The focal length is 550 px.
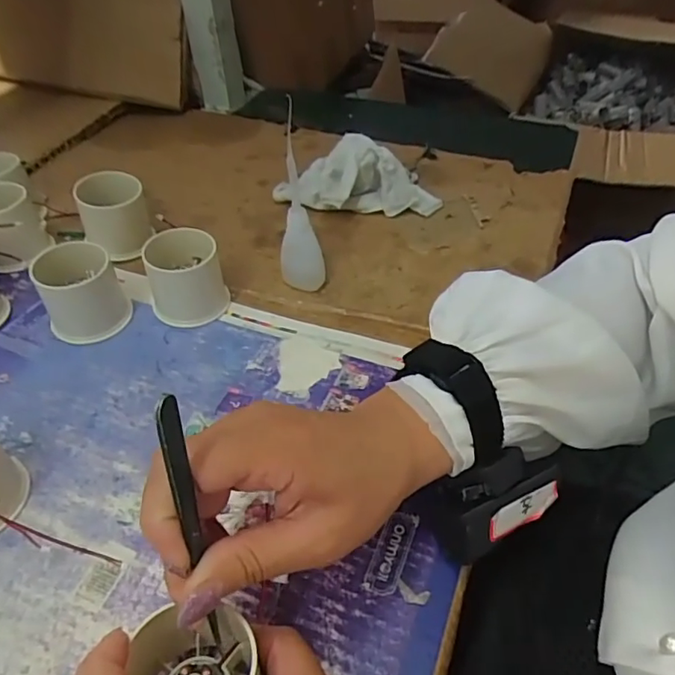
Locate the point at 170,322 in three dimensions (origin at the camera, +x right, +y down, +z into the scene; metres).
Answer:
(-0.121, -0.010, 0.402)

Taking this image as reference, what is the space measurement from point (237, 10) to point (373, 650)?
0.87 meters

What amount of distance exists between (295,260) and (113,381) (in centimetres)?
15.4

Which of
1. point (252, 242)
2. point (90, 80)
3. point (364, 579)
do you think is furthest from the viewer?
point (90, 80)

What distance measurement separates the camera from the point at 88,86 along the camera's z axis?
2.252 feet

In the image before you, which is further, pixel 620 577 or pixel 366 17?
pixel 366 17

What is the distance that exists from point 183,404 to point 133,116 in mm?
460

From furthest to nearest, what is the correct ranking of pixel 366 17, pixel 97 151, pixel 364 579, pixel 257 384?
pixel 366 17 → pixel 97 151 → pixel 257 384 → pixel 364 579

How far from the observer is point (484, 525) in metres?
0.26

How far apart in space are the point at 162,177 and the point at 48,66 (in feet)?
0.90

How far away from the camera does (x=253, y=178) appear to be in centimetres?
55.4

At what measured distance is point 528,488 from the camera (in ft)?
0.90

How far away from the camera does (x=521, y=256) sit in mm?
458

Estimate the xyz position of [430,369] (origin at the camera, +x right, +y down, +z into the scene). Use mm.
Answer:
(47, 17, 277)

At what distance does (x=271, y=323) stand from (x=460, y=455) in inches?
7.64

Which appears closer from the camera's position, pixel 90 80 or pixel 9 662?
pixel 9 662

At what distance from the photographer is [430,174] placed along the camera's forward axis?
56.4 cm

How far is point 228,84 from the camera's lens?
68.5cm

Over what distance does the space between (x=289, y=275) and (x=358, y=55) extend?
0.87 metres

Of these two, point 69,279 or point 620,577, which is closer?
point 620,577

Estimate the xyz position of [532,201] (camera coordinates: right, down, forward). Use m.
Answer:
(0.183, -0.126, 0.519)

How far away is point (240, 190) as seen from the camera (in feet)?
1.77

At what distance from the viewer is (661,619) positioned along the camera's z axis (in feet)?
0.69
